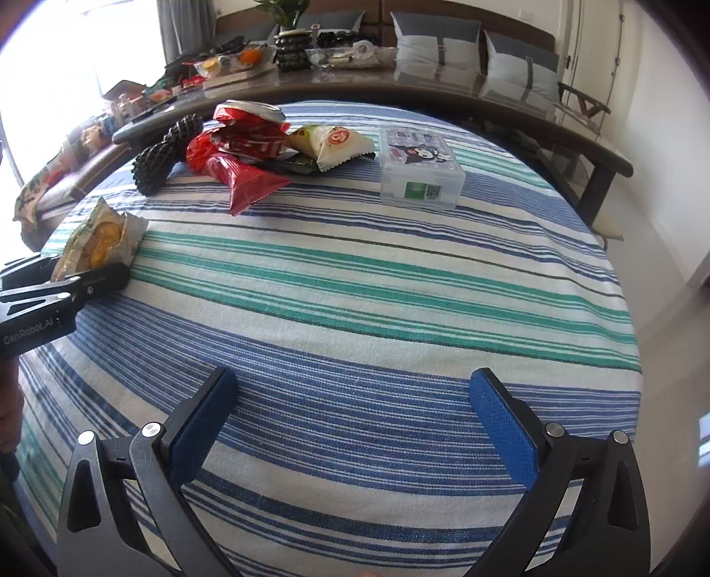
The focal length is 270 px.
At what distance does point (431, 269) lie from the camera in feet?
0.460

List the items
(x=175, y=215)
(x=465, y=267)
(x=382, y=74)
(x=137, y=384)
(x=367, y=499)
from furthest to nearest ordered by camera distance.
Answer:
(x=382, y=74) → (x=175, y=215) → (x=465, y=267) → (x=137, y=384) → (x=367, y=499)

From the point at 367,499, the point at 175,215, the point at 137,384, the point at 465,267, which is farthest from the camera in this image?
the point at 175,215

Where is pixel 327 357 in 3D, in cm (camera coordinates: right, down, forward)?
(-1.0, 2.6, 11.1)

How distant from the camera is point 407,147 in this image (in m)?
0.171

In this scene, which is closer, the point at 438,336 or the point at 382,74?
the point at 438,336

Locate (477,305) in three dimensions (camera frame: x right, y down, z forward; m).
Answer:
(0.062, 0.006, 0.126)

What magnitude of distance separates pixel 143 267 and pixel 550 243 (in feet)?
0.917

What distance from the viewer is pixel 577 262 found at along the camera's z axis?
0.148 metres

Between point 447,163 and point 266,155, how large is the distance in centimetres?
14.1

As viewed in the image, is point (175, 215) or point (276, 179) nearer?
point (276, 179)

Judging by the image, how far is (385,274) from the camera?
138mm

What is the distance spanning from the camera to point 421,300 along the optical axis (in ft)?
0.421

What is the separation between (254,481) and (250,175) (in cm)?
15.9

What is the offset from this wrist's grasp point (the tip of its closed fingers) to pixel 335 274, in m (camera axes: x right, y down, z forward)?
(-0.010, -0.046, 0.009)

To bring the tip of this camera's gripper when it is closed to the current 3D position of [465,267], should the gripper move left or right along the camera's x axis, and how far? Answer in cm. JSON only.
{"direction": "right", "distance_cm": 6.1}

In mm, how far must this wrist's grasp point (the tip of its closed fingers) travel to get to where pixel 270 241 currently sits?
86

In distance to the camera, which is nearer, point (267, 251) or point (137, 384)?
point (137, 384)

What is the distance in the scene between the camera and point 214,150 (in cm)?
19.1

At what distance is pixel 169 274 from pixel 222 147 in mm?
107

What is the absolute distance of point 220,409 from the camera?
8.6cm

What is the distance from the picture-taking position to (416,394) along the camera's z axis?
0.330 feet

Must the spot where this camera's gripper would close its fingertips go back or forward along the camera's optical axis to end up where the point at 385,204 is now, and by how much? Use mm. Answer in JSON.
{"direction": "forward", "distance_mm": 46}

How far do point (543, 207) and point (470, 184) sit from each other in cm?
7.1

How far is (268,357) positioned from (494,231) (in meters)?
0.156

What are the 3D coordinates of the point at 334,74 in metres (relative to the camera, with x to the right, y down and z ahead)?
(-0.035, -0.432, 0.413)

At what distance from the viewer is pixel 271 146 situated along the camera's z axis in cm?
20.2
